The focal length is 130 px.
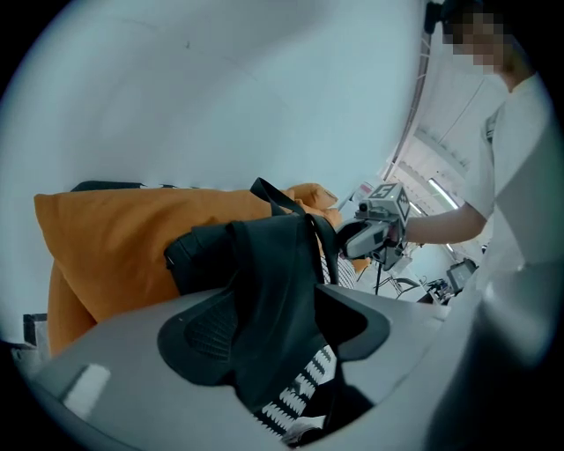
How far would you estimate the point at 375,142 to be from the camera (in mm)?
1047

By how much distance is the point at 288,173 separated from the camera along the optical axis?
1.748 feet

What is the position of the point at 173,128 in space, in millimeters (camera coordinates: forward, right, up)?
(181, -210, 186)

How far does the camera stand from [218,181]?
34.3 cm

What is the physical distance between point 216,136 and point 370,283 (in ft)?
9.84

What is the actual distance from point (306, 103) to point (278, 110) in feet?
0.38

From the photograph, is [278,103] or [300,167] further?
[300,167]

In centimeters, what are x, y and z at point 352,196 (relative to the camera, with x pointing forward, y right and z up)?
(165.2, 96.5, 36.6)

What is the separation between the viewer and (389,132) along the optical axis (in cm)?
120.0

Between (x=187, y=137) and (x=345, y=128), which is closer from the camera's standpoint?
(x=187, y=137)

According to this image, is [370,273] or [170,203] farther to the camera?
[370,273]

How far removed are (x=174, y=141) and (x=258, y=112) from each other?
21.0 cm

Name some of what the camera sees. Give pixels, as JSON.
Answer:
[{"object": "strap", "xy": [324, 240]}]

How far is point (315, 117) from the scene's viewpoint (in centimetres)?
40.3

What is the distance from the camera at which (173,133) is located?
7.39 inches

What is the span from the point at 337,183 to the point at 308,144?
2.086 ft

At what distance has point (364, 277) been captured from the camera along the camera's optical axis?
2.26 meters

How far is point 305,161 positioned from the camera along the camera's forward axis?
1.818ft
